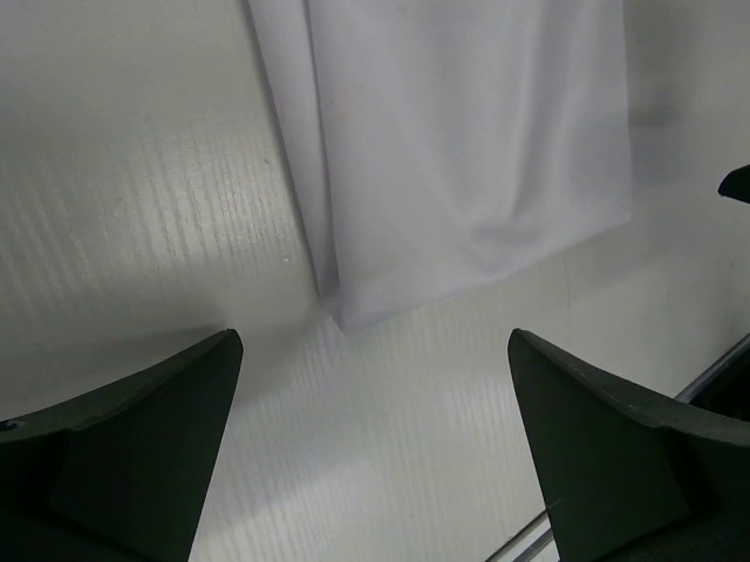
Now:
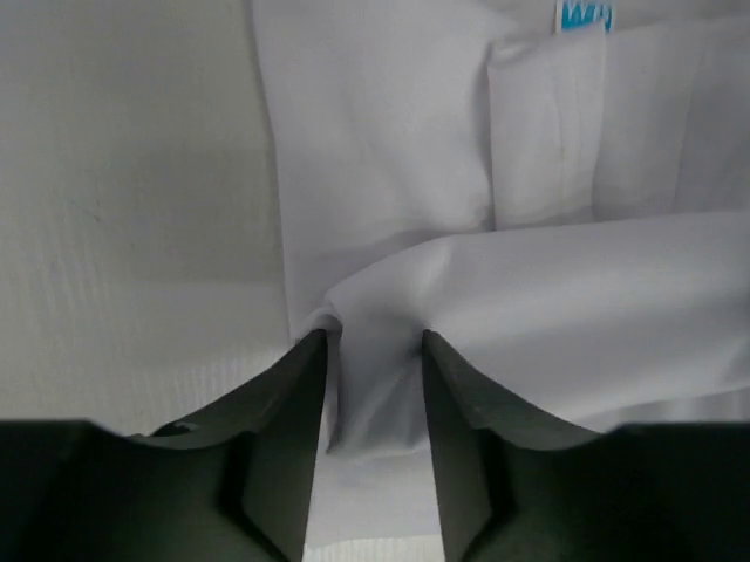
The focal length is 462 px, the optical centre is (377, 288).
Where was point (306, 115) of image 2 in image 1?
out of view
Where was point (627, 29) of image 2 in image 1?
out of view
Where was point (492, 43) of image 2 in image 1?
out of view
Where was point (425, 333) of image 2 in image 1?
moved
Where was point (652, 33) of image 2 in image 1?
out of view
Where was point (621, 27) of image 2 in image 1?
out of view
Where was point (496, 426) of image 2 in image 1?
on the gripper
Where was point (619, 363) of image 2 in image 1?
out of view
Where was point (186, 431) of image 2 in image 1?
on the gripper
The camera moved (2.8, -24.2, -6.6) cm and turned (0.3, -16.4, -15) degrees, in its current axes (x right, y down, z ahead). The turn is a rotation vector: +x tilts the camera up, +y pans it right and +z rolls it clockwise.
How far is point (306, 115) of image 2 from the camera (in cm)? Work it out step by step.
Same point in image 1: out of view, so can't triangulate
Estimated depth ~ 15.2 cm
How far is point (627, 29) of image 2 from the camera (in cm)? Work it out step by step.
Same point in image 1: out of view, so can't triangulate
Estimated depth ~ 17.6 cm
